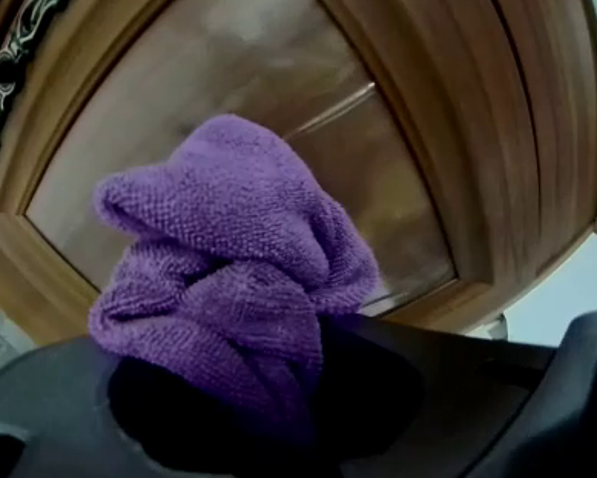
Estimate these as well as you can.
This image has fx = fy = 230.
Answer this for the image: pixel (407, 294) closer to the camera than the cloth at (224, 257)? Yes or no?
No
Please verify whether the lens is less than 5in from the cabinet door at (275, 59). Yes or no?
Yes
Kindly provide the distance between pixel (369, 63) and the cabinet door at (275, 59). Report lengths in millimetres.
29mm
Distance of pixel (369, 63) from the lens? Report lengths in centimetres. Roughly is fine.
6cm
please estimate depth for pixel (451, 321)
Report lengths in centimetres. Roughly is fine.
14cm
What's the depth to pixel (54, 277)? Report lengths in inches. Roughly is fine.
4in
